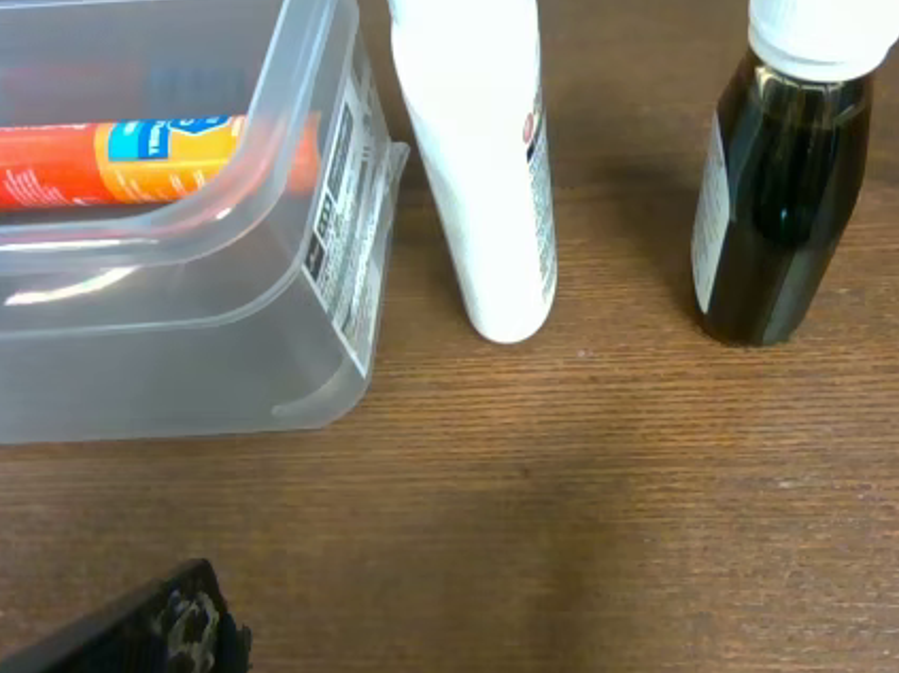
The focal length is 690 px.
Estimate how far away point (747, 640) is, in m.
0.170
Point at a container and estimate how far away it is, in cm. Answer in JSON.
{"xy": [113, 319], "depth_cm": 14.3}
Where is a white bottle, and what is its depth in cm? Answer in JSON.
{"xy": [462, 7], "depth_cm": 12.7}
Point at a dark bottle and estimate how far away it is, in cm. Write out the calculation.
Pixel: (793, 113)
Endpoints: (714, 123), (864, 165)
Size in the image = sqrt((864 - 714)^2 + (165 - 123)^2) = 156 px
Actual size: about 3.5 cm
Distance from the camera = focal length * actual size / size in the image = 690 * 3.5 / 156 = 15.5 cm
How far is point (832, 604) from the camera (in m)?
0.173
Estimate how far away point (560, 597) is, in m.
0.178
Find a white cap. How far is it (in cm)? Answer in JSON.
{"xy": [829, 9], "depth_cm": 12.6}
